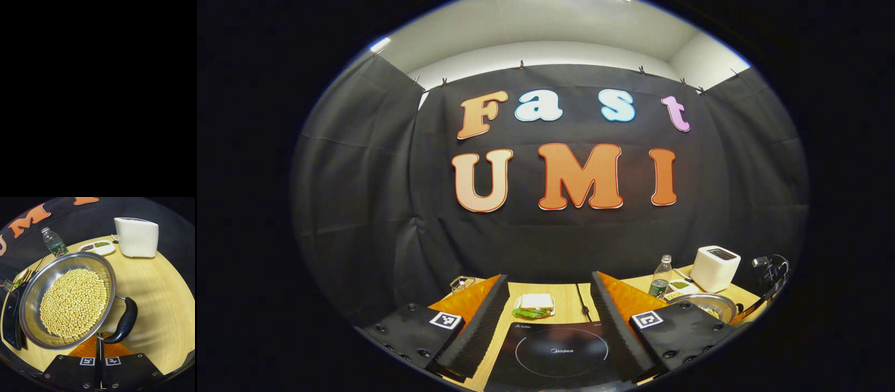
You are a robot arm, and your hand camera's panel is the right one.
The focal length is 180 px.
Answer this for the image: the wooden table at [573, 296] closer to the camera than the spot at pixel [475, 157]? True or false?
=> True.
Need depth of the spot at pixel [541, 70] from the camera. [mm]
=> ~706 mm.
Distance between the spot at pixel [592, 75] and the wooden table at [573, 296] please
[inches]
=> ~44.7 in.
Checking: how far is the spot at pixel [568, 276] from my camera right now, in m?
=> ~0.657 m.
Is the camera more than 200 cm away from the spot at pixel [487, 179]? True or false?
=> False.
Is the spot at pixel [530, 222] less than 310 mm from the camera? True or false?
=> False.
